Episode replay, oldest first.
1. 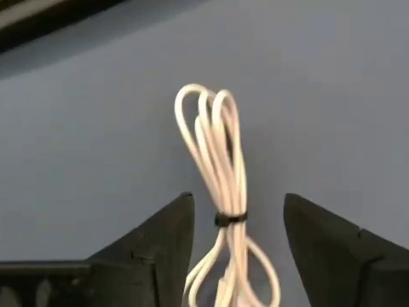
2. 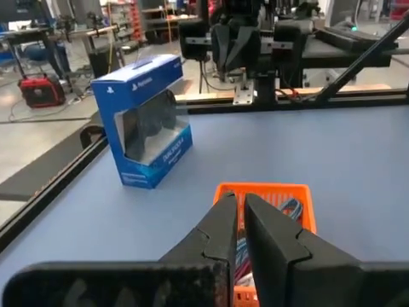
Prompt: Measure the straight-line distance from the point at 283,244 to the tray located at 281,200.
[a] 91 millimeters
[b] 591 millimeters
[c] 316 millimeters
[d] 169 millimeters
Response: [c] 316 millimeters

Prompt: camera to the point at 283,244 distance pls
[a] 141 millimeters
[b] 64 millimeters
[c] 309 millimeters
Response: [b] 64 millimeters

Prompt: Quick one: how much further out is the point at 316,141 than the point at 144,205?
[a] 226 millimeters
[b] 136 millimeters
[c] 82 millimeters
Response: [b] 136 millimeters

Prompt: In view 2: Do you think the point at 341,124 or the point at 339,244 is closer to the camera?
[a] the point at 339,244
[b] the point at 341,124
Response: [a] the point at 339,244

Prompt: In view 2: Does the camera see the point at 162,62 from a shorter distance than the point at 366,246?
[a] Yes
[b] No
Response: [b] No

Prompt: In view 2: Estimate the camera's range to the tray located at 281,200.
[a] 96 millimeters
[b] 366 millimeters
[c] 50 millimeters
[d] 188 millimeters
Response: [b] 366 millimeters

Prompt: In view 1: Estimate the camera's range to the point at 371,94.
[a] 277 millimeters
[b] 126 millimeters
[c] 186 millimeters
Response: [c] 186 millimeters

